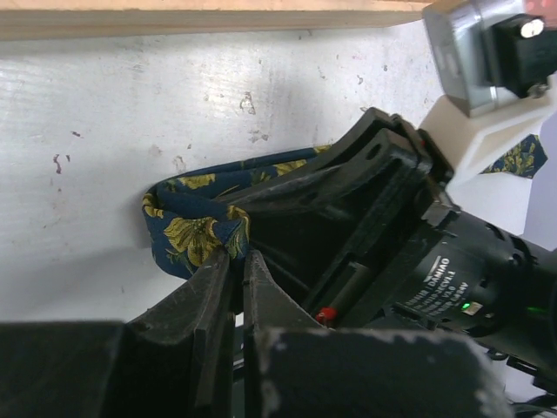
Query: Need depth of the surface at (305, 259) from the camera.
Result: Roughly 177 mm.
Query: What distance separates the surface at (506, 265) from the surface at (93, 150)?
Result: Close to 196 mm.
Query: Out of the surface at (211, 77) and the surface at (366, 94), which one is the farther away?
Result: The surface at (366, 94) sits farther back.
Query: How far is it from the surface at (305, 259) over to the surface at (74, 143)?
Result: About 120 mm.
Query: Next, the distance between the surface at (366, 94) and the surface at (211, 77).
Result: My estimate is 151 mm.
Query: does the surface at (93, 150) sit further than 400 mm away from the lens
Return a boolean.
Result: false
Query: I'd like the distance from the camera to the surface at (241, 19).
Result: Its depth is about 185 mm.
